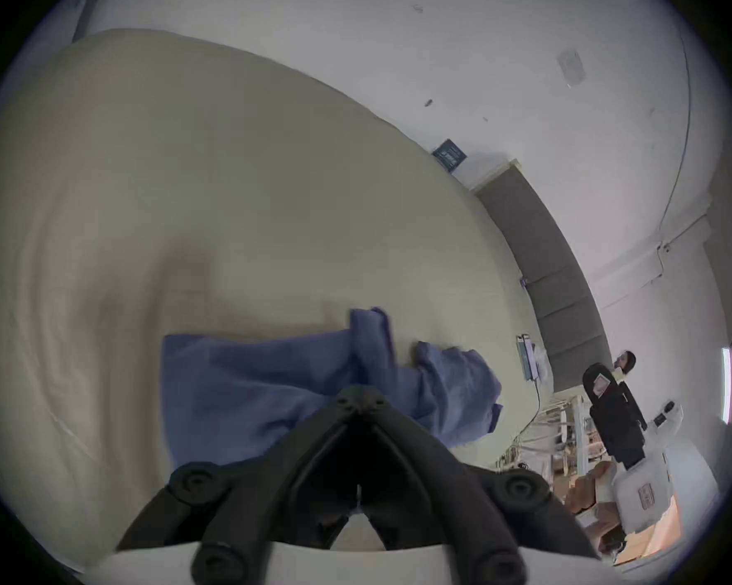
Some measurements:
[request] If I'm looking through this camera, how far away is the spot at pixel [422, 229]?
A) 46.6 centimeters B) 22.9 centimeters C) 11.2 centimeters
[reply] A)
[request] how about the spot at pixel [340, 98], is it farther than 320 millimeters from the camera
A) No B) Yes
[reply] B)
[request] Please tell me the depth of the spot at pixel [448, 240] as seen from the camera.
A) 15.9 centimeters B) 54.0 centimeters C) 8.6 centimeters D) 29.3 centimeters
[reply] B)
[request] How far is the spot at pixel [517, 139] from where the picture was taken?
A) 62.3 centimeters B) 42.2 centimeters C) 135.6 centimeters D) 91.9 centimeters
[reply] D)
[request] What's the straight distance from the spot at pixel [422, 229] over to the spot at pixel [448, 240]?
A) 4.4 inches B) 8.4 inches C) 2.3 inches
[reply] A)
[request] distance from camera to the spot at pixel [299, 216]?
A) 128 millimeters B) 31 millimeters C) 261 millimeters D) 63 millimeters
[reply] C)
